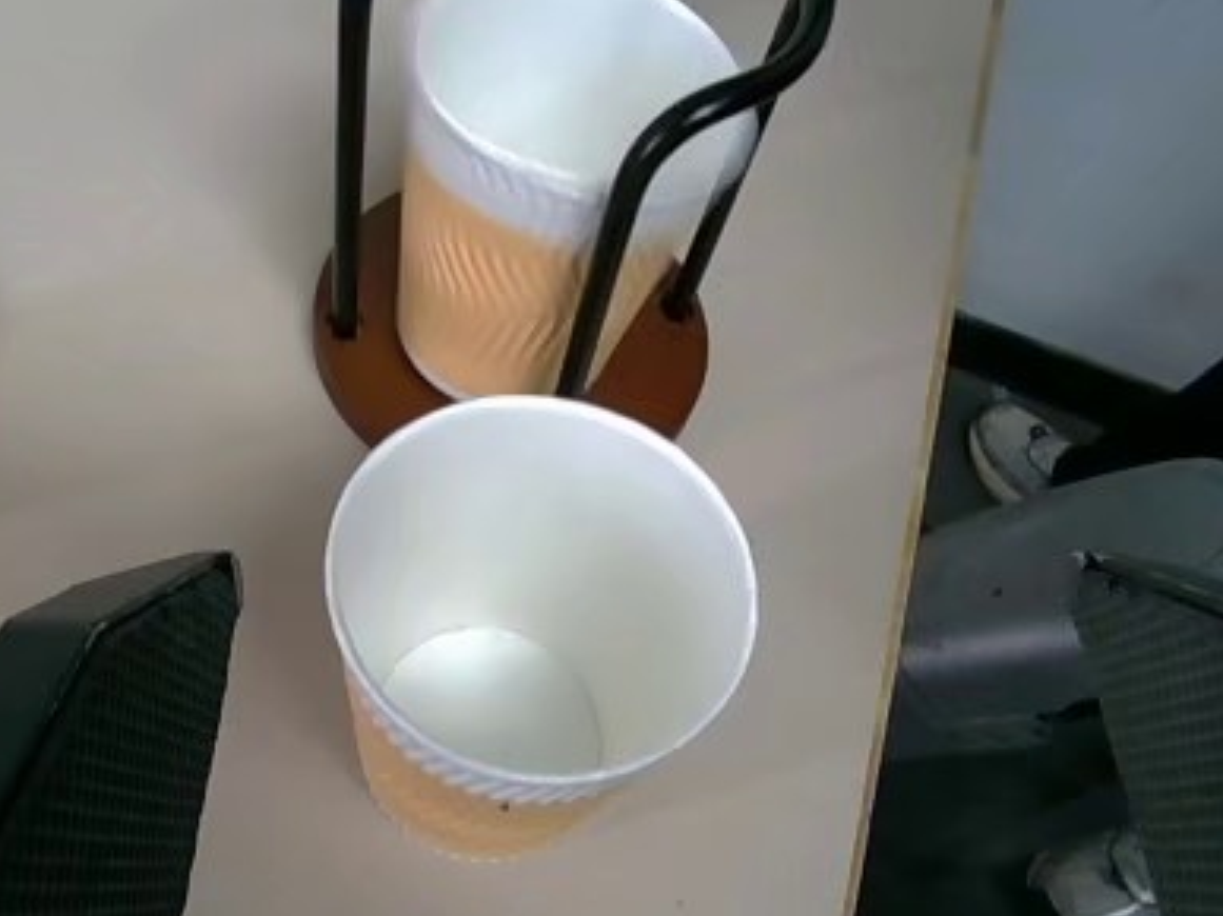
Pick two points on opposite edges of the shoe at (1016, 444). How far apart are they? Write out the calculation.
True size ≈ 7.0 cm
Endpoints: (987, 485), (1035, 419)
Apparent size = √((1035 - 987)² + (485 - 419)²) = 82 px
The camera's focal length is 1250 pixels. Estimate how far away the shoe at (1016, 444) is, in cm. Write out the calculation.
Depth = focal length × true size / apparent size = 1250 × 7.0 / 82 = 106.7 cm
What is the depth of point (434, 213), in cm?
26.8
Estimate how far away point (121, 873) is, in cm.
7.8
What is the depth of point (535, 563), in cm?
25.8
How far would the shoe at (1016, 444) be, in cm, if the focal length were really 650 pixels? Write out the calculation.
Depth = focal length × true size / apparent size = 650 × 7.0 / 82 = 55.5 cm
